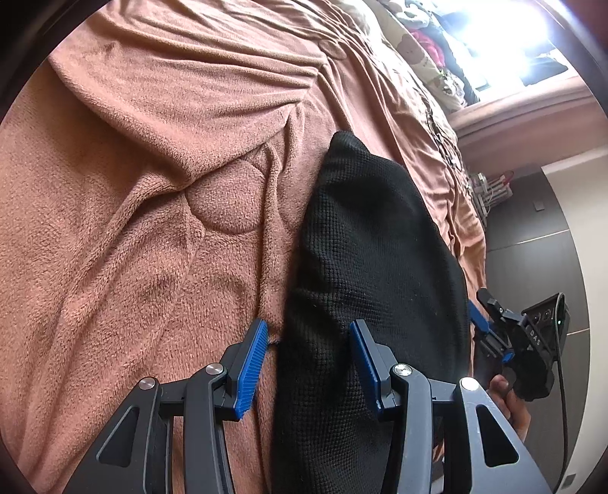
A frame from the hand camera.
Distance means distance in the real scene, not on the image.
[INFO] d(pixel <184, 153>, pixel <445, 272>): 23 cm
[INFO] pixel <194, 147> vs pixel <363, 159> nearer: Pixel <194, 147>
[INFO] camera depth of pixel <184, 153>: 9 cm
[INFO] sensor-to-pixel <399, 302> distance: 15 cm
[INFO] sensor-to-pixel <498, 202> distance: 126 cm
